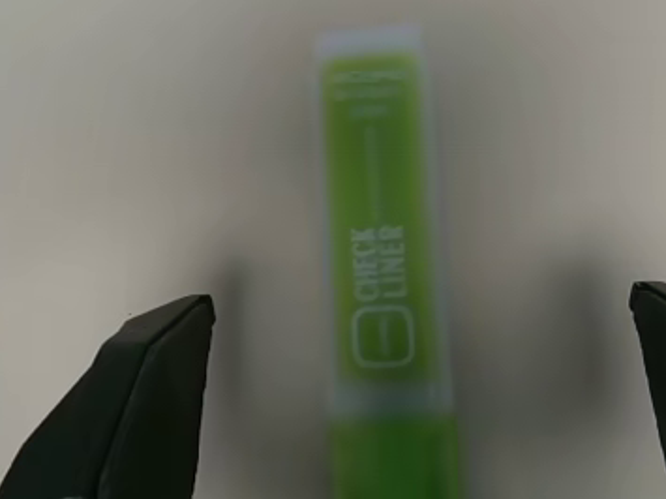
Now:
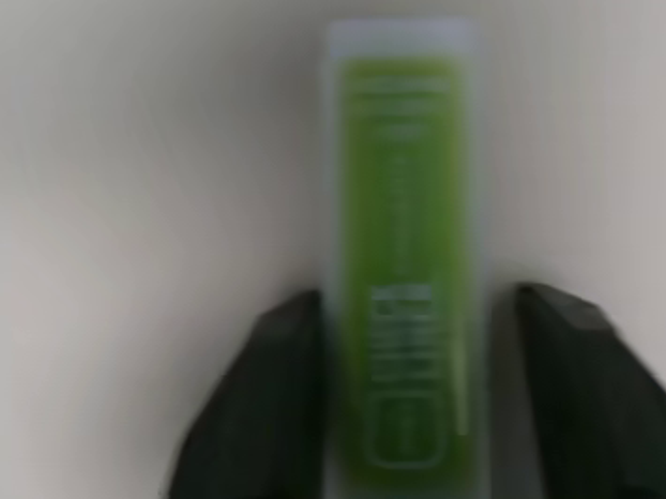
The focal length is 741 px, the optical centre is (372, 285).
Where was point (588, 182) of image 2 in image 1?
[557, 164]
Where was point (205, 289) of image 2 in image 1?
[264, 241]
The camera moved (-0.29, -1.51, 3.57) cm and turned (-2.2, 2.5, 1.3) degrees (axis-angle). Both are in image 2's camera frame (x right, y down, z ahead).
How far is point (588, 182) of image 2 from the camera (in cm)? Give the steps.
Same point in image 1: (557, 164)
Lens distortion: small
Without the rotation = (557, 164) rotated by (2.2, -2.5, -1.3) degrees = (521, 132)
Shift in x = 521 - 588 = -67 px
Pixels from centre = 521 - 372 = 149 px
Depth = (focal length × move right - pixels from centre × move ahead) / shift = (741 × (-0.29) - 149 × 3.57) / (-67) = (-214.89 - 531.93) / (-67) = -746.82 / (-67) = 11.1 cm
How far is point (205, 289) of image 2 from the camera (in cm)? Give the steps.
Same point in image 1: (264, 241)
Lens distortion: small
Without the rotation = (264, 241) rotated by (2.2, -2.5, -1.3) degrees = (229, 215)
Shift in y = 215 - 289 = -74 px
Pixels from centre = 215 - 285 = -70 px
Depth = (focal length × move down - pixels from centre × move ahead) / shift = (741 × (-1.51) - (-70) × 3.57) / (-74) = (-1118.91 - (-249.9)) / (-74) = -869.01 / (-74) = 11.7 cm
